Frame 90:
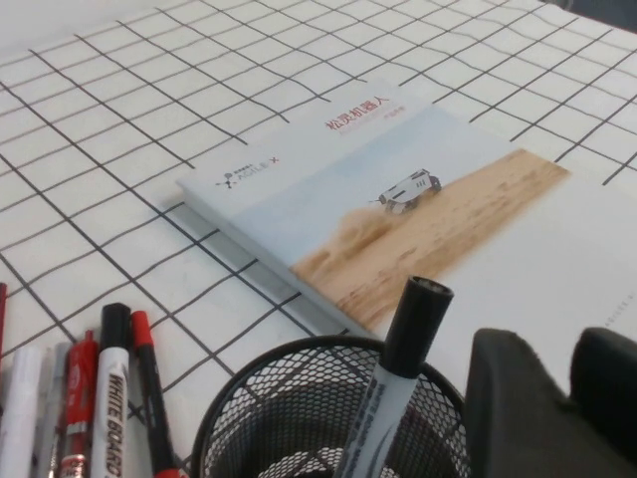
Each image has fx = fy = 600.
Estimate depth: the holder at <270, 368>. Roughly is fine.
Approx. 23 centimeters.

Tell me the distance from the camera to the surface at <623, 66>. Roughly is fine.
Approx. 57 centimeters.

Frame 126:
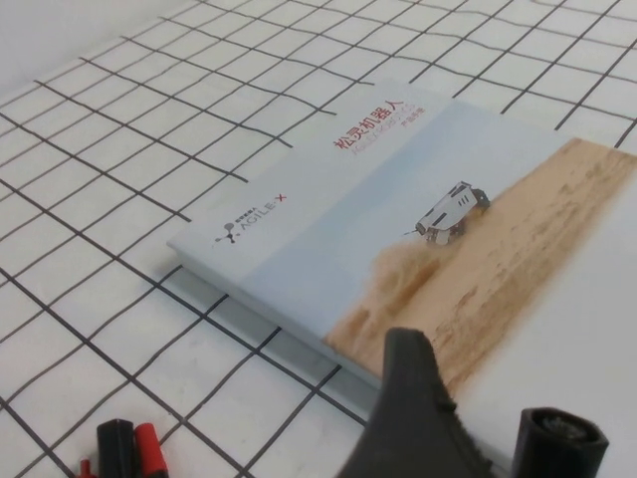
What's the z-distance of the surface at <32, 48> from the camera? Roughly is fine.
Approx. 53 centimeters.

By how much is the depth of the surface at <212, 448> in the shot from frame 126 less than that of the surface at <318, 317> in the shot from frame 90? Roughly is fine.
8 centimeters.

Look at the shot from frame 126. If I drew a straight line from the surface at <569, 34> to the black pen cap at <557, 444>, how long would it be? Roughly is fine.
Approx. 46 centimeters.

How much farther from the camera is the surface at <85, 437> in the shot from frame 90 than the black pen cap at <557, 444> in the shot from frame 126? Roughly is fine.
16 centimeters.

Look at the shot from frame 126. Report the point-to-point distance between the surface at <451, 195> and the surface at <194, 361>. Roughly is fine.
Approx. 17 centimeters.

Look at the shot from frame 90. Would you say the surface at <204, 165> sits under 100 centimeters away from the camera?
Yes.

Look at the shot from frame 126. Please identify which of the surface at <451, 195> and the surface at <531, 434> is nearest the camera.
The surface at <531, 434>.

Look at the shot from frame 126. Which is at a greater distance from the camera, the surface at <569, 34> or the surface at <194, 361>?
The surface at <569, 34>.

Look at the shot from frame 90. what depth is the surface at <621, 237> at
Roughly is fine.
Approx. 38 centimeters.

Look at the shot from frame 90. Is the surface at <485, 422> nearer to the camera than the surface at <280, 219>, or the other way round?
The surface at <485, 422>.

